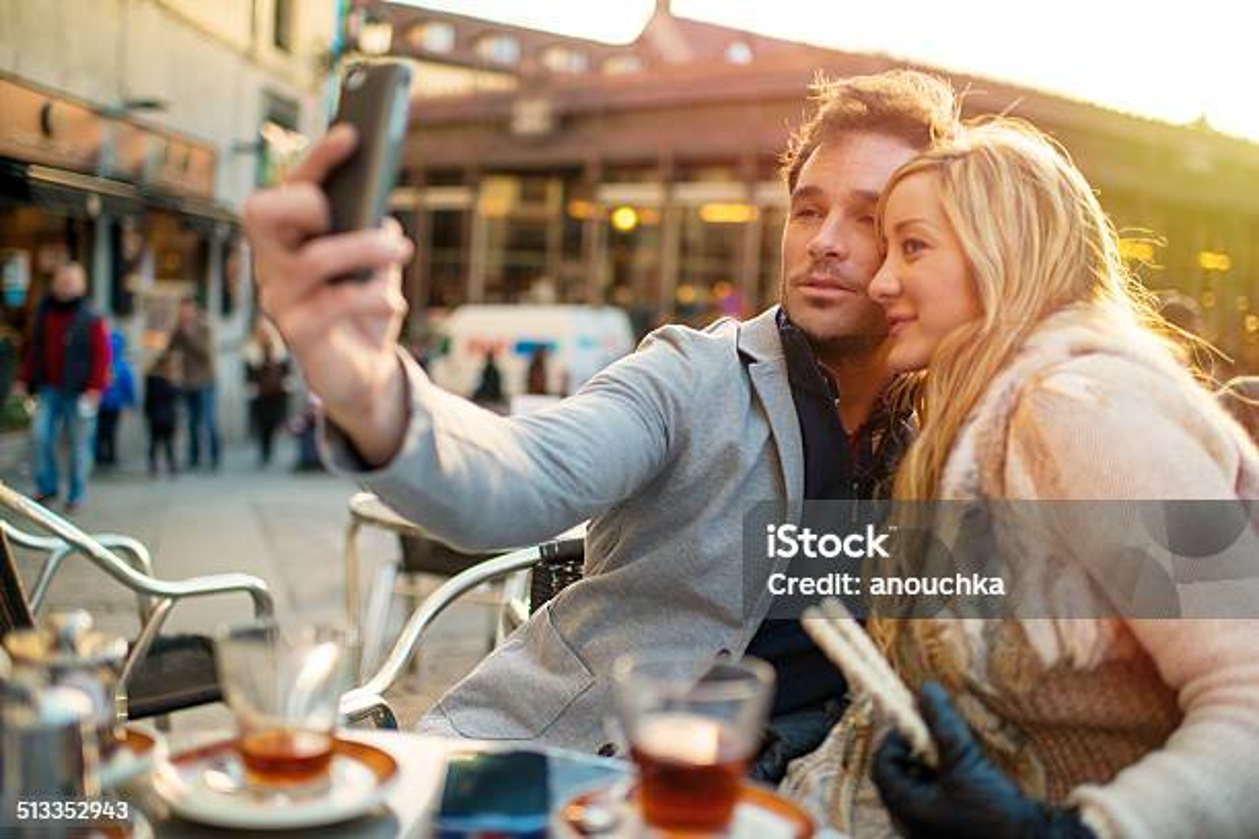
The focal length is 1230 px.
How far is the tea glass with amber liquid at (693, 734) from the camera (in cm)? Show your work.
Endpoints: (690, 657), (690, 833)
Real size ≈ 15.9 cm
Size in the image = 833 - 657 = 176 px
Depth = focal length · real size / size in the image = 1230 · 15.9 / 176 = 111.1 cm
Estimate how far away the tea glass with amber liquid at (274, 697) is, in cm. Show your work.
Endpoints: (269, 622), (269, 791)
Real size ≈ 16.6 cm
Size in the image = 791 - 622 = 169 px
Depth = focal length · real size / size in the image = 1230 · 16.6 / 169 = 120.8 cm
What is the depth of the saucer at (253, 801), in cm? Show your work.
Endpoints: (150, 781), (397, 778)
Real size ≈ 24.7 cm
Size in the image = √((397 - 150)² + (781 - 778)²) = 247 px
Depth = focal length · real size / size in the image = 1230 · 24.7 / 247 = 123.0 cm
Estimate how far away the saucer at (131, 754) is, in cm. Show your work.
Endpoints: (137, 725), (110, 791)
Real size ≈ 7.0 cm
Size in the image = √((137 - 110)² + (791 - 725)²) = 71 px
Depth = focal length · real size / size in the image = 1230 · 7.0 / 71 = 121.3 cm
